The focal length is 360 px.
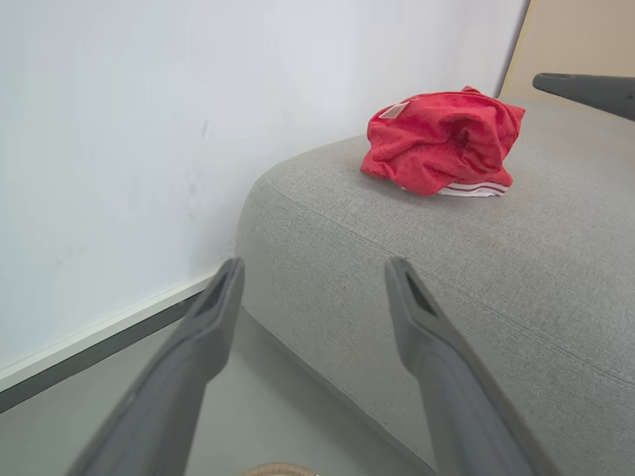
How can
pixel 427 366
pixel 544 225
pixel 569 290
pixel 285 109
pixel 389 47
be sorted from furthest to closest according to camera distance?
1. pixel 389 47
2. pixel 285 109
3. pixel 544 225
4. pixel 569 290
5. pixel 427 366

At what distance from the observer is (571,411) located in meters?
0.289

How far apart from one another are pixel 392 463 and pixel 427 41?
929mm

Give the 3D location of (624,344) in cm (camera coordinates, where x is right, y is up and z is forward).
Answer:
(26.7, -9.2, 29.4)

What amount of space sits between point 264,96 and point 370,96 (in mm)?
319

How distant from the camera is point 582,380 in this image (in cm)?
28.9

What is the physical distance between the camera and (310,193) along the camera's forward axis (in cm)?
45.2

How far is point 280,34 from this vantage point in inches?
22.91

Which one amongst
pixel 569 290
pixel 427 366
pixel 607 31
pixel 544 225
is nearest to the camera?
pixel 427 366

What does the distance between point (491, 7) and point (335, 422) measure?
4.053 ft

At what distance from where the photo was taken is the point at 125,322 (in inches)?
22.39

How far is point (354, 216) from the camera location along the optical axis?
0.416 metres

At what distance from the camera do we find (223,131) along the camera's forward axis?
0.581 meters

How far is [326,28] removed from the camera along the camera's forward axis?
2.130 ft

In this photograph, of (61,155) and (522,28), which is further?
(522,28)

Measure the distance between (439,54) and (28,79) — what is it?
3.065 feet

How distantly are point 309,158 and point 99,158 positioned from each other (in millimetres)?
280

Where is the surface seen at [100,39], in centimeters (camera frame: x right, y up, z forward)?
(-25.1, 23.0, 40.4)

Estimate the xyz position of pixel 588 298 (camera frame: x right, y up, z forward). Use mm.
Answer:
(254, -57, 323)

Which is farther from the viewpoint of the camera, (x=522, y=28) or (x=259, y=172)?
(x=522, y=28)

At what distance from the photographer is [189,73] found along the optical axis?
49.9cm

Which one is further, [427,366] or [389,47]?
[389,47]

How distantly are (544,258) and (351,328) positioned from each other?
0.216m
